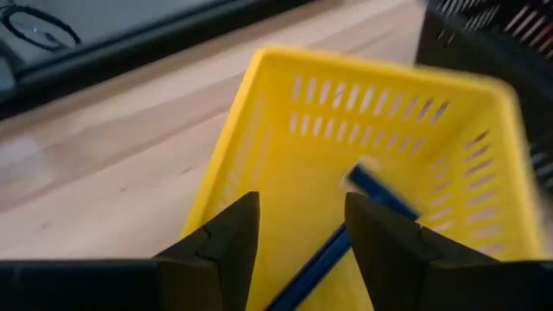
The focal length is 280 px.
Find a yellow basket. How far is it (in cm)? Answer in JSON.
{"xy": [329, 111], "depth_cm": 14.8}
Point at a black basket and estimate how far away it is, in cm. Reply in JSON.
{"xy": [467, 30], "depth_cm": 14.7}
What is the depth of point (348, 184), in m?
0.158
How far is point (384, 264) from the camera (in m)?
0.075
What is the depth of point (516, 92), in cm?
13.6
